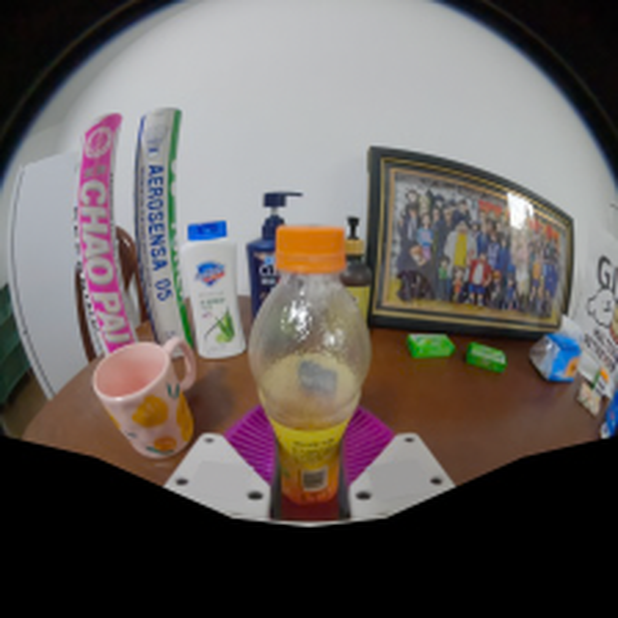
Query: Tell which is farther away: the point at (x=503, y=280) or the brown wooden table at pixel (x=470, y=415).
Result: point at (x=503, y=280)
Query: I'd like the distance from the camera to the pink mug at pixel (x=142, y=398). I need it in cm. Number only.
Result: 15
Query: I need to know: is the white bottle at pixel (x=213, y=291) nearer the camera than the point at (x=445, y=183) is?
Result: yes
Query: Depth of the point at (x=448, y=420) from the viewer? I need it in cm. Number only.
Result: 24
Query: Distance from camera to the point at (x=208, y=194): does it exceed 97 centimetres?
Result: no
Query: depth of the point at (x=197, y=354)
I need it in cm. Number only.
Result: 37
